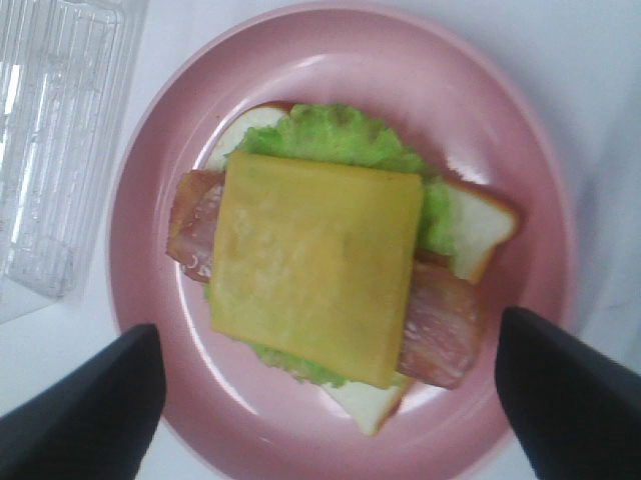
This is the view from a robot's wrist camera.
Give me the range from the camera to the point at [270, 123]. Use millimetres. roughly 212 millimetres
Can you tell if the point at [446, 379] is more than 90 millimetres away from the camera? yes
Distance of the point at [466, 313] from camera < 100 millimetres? no
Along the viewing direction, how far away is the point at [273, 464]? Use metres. roughly 0.229 metres
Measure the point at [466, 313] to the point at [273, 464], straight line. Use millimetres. roughly 119 millimetres
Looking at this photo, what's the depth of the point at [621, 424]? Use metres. roughly 0.075 metres
